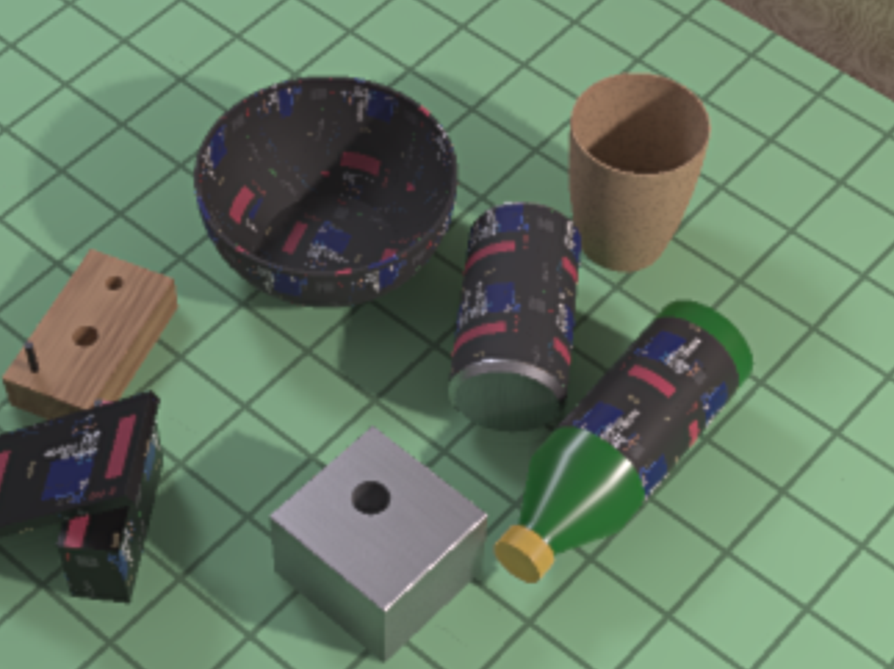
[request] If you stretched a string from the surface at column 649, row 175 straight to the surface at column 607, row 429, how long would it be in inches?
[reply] 6.0 in.
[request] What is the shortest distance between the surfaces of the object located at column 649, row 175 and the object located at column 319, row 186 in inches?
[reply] 2.5 in.
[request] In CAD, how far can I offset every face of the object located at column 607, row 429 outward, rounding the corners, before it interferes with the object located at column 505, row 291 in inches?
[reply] 0.3 in.
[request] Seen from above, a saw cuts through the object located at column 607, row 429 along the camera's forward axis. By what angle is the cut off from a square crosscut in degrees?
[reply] 53°.
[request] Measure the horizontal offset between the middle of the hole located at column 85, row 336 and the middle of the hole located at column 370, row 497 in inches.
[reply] 8.2 in.
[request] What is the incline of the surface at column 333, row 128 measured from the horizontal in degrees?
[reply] 65°.
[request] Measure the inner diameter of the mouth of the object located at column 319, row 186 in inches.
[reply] 5.8 in.
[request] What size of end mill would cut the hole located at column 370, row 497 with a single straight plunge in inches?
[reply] 0.8 in.
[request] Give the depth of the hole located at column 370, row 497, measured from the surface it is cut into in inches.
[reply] 1.0 in.
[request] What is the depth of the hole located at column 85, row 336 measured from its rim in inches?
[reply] 0.4 in.
